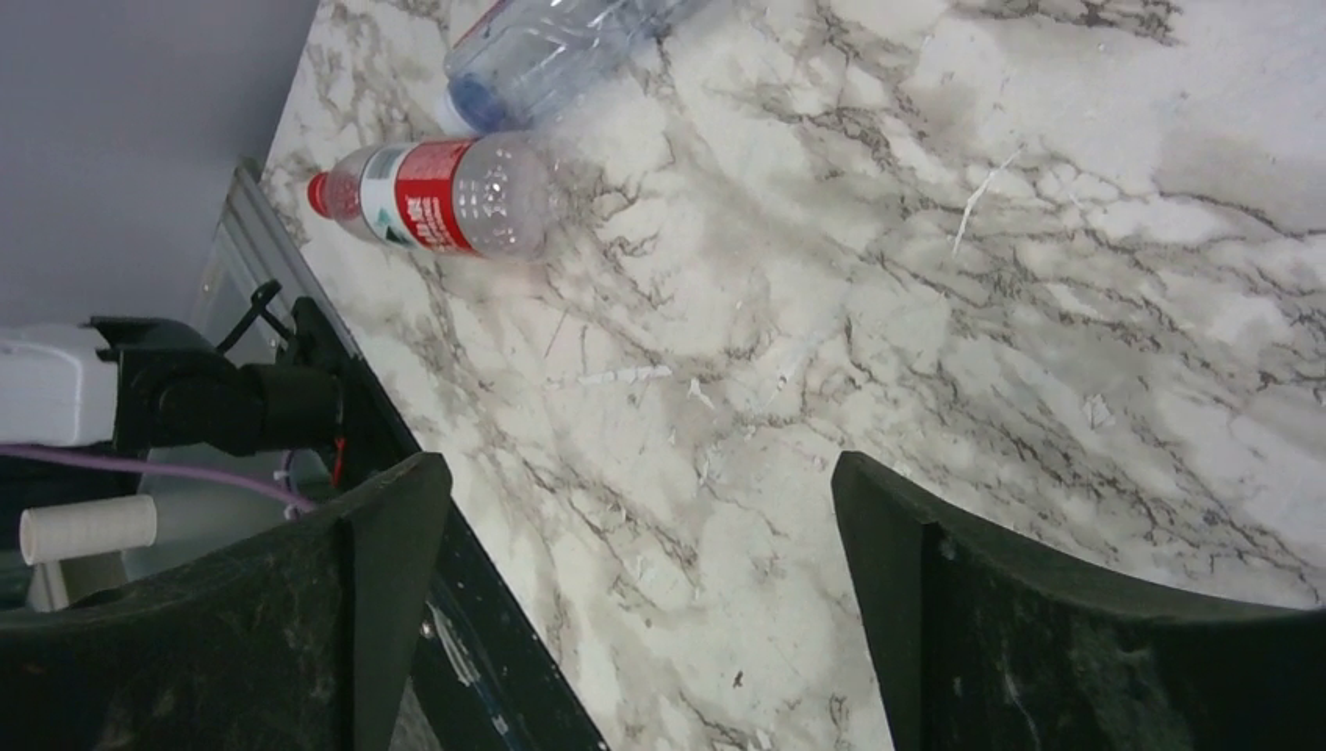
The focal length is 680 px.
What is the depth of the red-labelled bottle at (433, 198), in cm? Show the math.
Real span ≈ 5.5 cm
Edge pixels: (433, 141), (433, 249)
Span in pixels = 249 − 141 = 108 px
Depth = focal length × real span / span in pixels = 680 × 5.5 / 108 = 34.6 cm
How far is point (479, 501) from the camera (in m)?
0.41
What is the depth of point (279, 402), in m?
0.45
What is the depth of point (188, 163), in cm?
60.6
